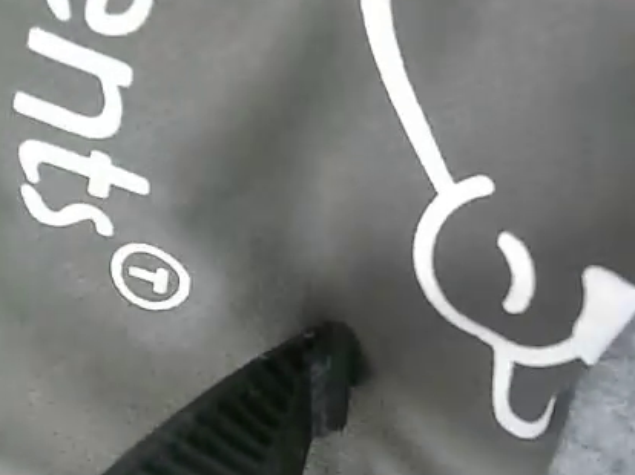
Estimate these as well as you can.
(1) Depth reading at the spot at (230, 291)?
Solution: 14.1 cm from the camera.
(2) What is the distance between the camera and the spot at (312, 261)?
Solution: Maybe 13.3 cm.
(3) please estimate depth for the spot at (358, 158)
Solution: I'd say 12.2 cm.
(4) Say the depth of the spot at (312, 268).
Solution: The camera is 13.3 cm from the spot at (312, 268).
